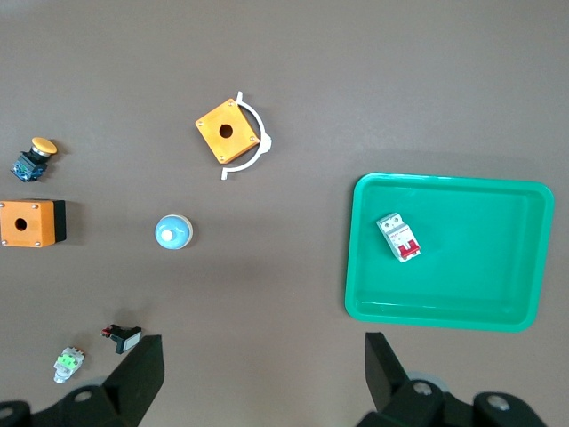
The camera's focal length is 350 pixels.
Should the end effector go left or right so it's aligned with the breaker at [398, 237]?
right
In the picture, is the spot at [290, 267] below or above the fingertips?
above
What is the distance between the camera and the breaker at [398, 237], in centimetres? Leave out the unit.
55.3
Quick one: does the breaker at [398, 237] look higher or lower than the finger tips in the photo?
higher
